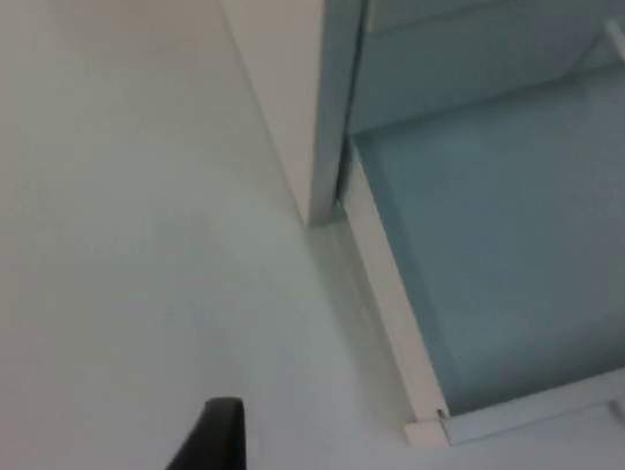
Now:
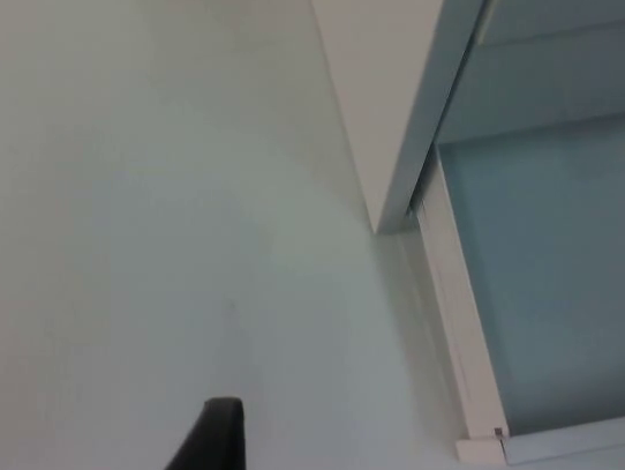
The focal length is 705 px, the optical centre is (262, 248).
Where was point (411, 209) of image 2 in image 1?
[337, 200]
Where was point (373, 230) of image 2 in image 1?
[304, 223]
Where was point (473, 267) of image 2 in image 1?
[405, 251]
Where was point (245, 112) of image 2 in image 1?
[166, 116]
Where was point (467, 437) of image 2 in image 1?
[414, 419]
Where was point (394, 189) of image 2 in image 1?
[316, 182]
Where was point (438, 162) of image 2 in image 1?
[355, 152]
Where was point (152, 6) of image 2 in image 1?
[63, 16]
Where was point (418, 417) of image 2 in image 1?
[362, 406]
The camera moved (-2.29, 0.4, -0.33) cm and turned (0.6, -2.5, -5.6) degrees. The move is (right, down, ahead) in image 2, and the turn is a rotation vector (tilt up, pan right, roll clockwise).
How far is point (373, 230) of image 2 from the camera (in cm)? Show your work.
Match in image 1: (304, 223)
Lens distortion: small
Corrected for the turn = (304, 223) rotated by (-0.6, 2.5, 5.6) degrees = (337, 236)
Shift in x = 337 - 373 = -36 px
Pixels from centre = 337 - 262 = 75 px
Depth = (focal length * move right - pixels from centre * move ahead) / shift = (705 * (-2.29) - 75 * (-0.33)) / (-36) = (-1614.45 - (-24.75)) / (-36) = -1589.7 / (-36) = 44.2 cm
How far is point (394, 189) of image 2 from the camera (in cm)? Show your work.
Match in image 1: (316, 182)
Lens distortion: small
Corrected for the turn = (316, 182) rotated by (-0.6, 2.5, 5.6) degrees = (353, 196)
Shift in x = 353 - 394 = -41 px
Pixels from centre = 353 - 262 = 91 px
Depth = (focal length * move right - pixels from centre * move ahead) / shift = (705 * (-2.29) - 91 * (-0.33)) / (-41) = (-1614.45 - (-30.03)) / (-41) = -1584.42 / (-41) = 38.6 cm
